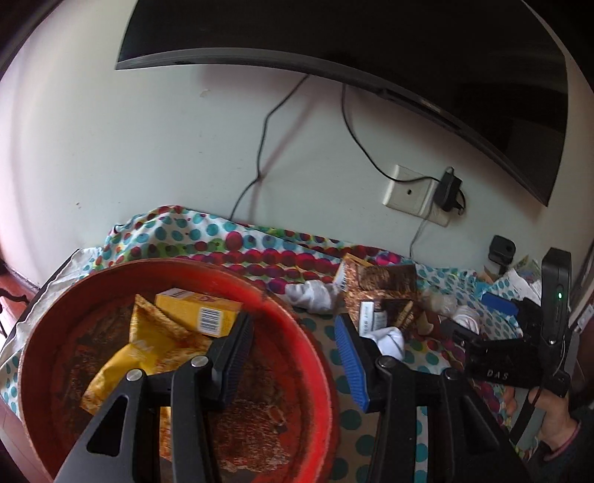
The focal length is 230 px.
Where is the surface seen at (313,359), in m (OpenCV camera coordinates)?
(0.020, 0.102, 0.206)

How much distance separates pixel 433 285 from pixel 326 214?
0.292m

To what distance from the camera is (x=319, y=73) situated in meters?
0.239

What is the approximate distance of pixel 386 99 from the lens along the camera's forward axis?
0.252 meters

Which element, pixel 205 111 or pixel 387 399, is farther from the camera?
pixel 205 111

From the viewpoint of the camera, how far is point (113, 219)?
0.424 m

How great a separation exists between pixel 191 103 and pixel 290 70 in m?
0.184

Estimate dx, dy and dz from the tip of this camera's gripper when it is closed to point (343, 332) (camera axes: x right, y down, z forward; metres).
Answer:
(0.024, 0.000, -0.031)

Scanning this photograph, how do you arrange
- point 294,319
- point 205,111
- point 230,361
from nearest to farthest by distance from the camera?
point 230,361 → point 294,319 → point 205,111

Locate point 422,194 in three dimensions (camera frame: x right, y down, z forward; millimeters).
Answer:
(262, -123, 395)

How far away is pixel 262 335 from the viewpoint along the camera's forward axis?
0.836 ft

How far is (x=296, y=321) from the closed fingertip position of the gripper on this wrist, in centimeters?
11.0

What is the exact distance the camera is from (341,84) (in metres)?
0.297

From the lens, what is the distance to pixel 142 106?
0.977 ft

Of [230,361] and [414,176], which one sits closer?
[230,361]

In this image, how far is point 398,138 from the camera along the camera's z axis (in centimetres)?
34.4

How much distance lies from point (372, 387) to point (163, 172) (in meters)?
0.472

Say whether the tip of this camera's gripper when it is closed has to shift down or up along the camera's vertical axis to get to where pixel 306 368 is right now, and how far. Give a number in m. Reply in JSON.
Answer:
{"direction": "down", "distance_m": 0.081}

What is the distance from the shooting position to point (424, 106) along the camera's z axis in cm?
22.7

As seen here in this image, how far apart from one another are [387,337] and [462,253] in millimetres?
434

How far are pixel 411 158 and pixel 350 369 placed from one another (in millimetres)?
417

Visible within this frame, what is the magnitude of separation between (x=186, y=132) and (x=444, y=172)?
0.511 metres

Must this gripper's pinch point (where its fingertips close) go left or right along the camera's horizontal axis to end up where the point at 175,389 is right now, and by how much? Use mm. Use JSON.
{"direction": "left", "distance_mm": 37}

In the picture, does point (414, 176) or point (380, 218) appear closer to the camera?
point (414, 176)

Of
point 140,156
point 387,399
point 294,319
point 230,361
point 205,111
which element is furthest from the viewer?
point 140,156

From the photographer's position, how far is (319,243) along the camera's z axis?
1.451 ft

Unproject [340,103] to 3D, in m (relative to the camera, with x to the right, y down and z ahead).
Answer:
(0.082, -0.259, 0.317)
